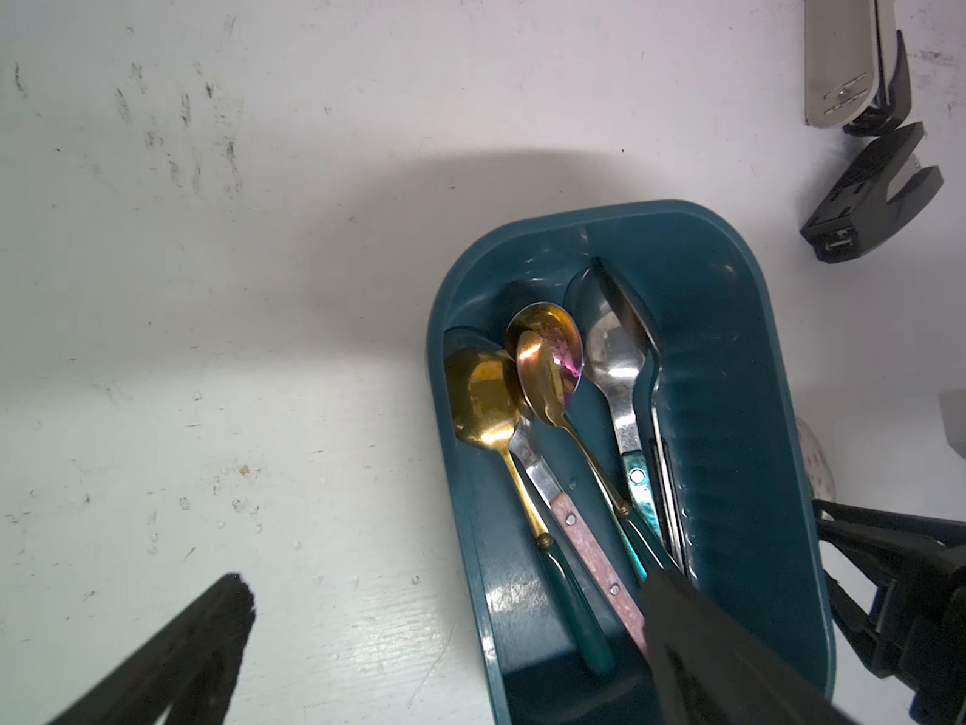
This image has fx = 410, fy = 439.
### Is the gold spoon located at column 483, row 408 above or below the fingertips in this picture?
above

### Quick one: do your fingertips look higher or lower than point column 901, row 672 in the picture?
higher

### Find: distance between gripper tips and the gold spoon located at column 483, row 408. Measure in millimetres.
111 millimetres

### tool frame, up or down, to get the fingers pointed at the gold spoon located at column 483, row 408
down

